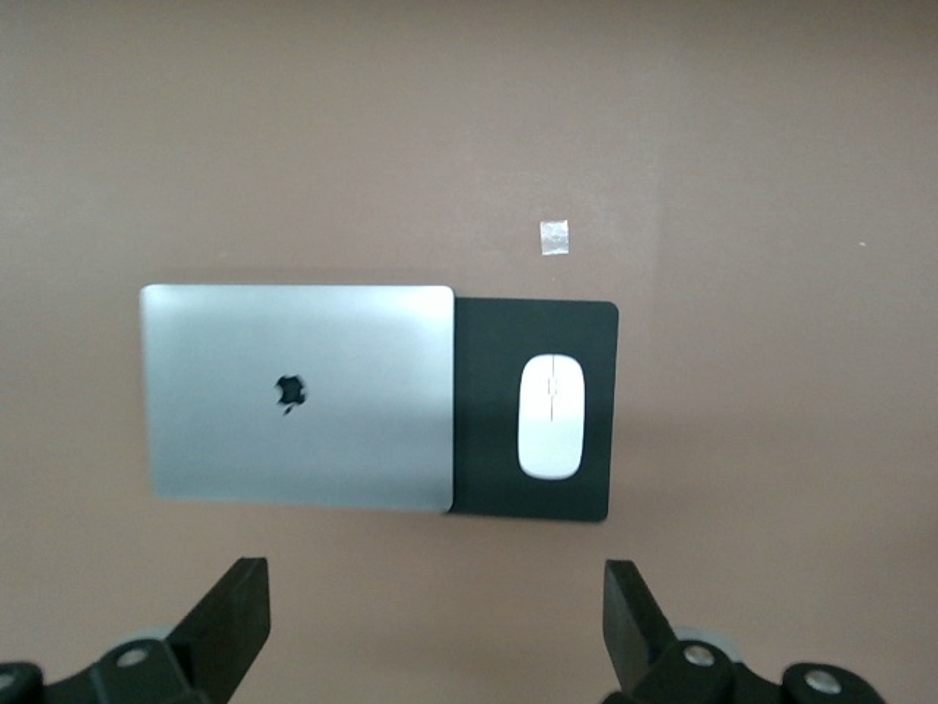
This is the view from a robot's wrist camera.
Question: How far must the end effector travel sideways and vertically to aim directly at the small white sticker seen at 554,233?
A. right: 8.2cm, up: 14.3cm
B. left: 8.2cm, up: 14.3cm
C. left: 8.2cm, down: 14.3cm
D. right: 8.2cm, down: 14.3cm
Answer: A

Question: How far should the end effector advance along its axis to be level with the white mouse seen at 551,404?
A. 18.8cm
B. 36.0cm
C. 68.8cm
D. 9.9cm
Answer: B

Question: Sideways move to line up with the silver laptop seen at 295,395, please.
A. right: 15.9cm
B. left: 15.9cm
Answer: B

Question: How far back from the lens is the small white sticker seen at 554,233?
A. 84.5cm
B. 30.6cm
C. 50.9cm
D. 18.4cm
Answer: C

